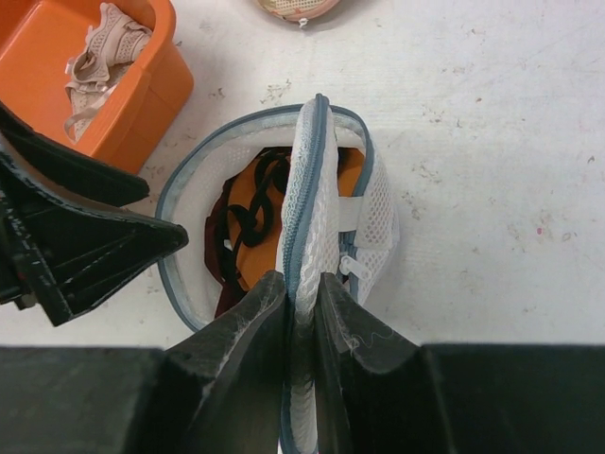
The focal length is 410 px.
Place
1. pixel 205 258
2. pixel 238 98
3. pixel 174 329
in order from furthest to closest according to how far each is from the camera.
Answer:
pixel 238 98 → pixel 174 329 → pixel 205 258

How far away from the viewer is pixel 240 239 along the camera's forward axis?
31.0 centimetres

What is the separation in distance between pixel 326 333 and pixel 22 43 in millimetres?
663

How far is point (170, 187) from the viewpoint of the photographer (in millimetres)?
278

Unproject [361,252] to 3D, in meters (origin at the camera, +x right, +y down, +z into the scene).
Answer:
(0.034, 0.015, 0.239)

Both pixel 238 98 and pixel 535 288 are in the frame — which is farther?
pixel 238 98

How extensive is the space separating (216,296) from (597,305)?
0.963 feet

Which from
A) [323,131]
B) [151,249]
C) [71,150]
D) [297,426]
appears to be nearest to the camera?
[297,426]

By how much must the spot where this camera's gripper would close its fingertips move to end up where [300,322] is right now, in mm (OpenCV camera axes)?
(1, 11, -26)

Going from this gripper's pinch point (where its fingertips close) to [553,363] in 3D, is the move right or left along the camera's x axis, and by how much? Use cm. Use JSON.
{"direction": "right", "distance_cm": 2.2}

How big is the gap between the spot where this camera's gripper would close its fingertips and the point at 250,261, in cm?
16.5

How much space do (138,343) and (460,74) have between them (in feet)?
1.353

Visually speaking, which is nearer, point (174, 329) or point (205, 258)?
point (205, 258)

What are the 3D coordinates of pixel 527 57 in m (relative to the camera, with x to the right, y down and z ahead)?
(0.206, -0.156, 0.372)

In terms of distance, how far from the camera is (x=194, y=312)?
11.27 inches

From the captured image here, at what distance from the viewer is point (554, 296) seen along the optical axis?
0.323 m

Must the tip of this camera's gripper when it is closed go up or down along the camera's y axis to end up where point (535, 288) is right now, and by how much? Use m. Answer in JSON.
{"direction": "down", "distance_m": 0.032}

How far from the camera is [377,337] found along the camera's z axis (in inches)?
3.31

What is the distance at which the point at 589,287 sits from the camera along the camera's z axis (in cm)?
31.7

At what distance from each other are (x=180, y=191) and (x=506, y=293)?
0.268 meters

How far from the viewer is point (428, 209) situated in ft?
1.198

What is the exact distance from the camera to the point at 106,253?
0.722ft

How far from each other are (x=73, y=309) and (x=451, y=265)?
0.282 meters

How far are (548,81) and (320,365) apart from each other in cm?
37.3

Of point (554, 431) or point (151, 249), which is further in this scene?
point (151, 249)

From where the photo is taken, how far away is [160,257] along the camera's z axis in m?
0.247

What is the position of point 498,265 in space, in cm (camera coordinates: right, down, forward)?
(16.3, 3.2, 33.9)
